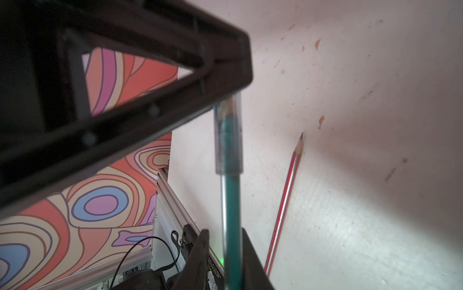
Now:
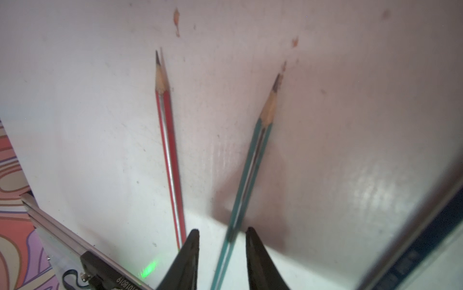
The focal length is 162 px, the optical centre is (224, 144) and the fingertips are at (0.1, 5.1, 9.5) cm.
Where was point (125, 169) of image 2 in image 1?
[247, 184]
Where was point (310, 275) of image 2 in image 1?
out of view
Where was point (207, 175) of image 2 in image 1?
[310, 212]
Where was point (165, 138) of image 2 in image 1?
[288, 178]
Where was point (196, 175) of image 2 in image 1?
[303, 210]
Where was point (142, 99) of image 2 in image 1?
[279, 150]
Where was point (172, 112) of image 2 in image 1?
[298, 165]
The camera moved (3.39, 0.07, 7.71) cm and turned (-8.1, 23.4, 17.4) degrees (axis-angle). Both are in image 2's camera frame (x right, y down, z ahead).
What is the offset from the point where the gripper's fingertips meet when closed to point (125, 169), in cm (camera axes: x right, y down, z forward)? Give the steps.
Match in image 1: (247, 184)
Lens distortion: small
Corrected for the turn = (247, 184) rotated by (8.1, -23.4, -17.4) degrees = (188, 162)
Parallax in x = 188 − 125 = 63 px
Pixels from centre = 188 − 224 = -36 px
Depth = (focal length × move right − pixels from centre × move ahead) / parallax = (162 × 3.39 − (-36) × 7.71) / 63 = (549.18 − (-277.56)) / 63 = 826.74 / 63 = 13.1 cm
Right of the camera ≈ -7.9 cm
Down from the camera ≈ 1.8 cm
From the fingertips = (right, down, depth) − fingertips = (-7.9, 1.8, 13.1) − (0.1, 5.1, 9.5) = (-8.0, -3.3, 3.6) cm
Between the fingers? no
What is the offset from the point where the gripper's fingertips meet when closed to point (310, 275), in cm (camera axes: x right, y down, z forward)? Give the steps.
Match in image 1: out of view, so can't triangulate
Estimated depth ≈ 8.9 cm
Right of the camera ≈ 4.8 cm
Down from the camera ≈ 6.7 cm
From the fingertips = (right, down, depth) − fingertips = (4.8, 6.7, 8.9) − (0.1, 5.1, 9.5) = (4.7, 1.6, -0.6) cm
Between the fingers? maybe
